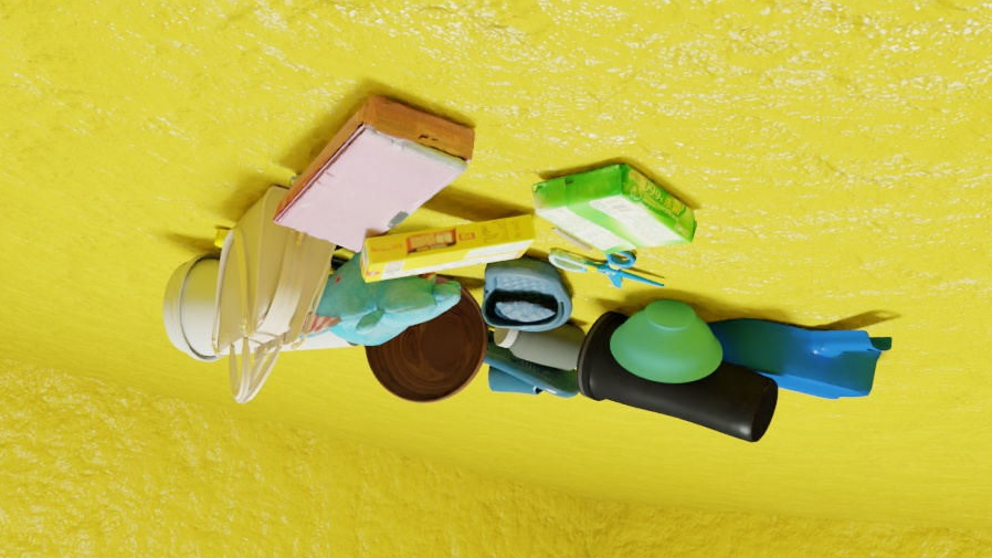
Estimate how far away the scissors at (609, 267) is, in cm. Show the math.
Edges: (548, 254), (663, 286)
True span across the view ≈ 11.9 cm
Span in the image = √((663 - 548)² + (286 - 254)²) = 119 px
Focal length ≈ 1010 px
Distance from the camera = focal length × true span / span in the image = 1010 × 11.9 / 119 = 101.0 cm
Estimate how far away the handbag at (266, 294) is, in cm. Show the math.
Edges: (279, 187), (238, 402)
True span across the view ≈ 21.9 cm
Span in the image = √((279 - 238)² + (402 - 187)²) = 219 px
Distance from the camera = focal length × true span / span in the image = 1010 × 21.9 / 219 = 101.0 cm
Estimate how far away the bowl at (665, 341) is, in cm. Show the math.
Edges: (608, 345), (720, 344)
True span across the view ≈ 12.0 cm
Span in the image = √((720 - 608)² + (345 - 344)²) = 112 px
Distance from the camera = focal length × true span / span in the image = 1010 × 12.0 / 112 = 108.2 cm
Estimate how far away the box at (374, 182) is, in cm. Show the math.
Edges: (274, 221), (474, 132)
True span across the view ≈ 17.8 cm
Span in the image = √((474 - 274)² + (221 - 132)²) = 219 px
Distance from the camera = focal length × true span / span in the image = 1010 × 17.8 / 219 = 82.1 cm
